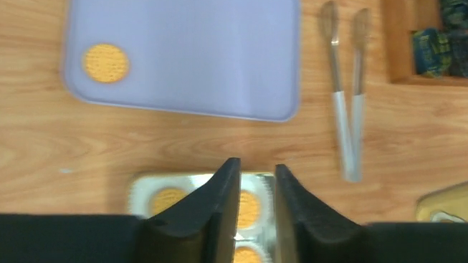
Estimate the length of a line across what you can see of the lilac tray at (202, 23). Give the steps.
Physical span ≈ 31.3 cm
Opposite edges: (68, 21), (299, 44)
Span in pixels = √((299 - 68)² + (44 - 21)²) = 232 px
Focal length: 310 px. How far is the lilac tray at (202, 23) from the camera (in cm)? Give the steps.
Distance = focal length × physical span / span in pixels = 310 × 31.3 / 232 = 41.8 cm
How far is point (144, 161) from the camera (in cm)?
38.2
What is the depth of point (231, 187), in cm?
10.9
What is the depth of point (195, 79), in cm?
41.4
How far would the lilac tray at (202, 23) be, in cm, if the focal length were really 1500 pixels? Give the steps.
Distance = focal length × physical span / span in pixels = 1500 × 31.3 / 232 = 202.4 cm
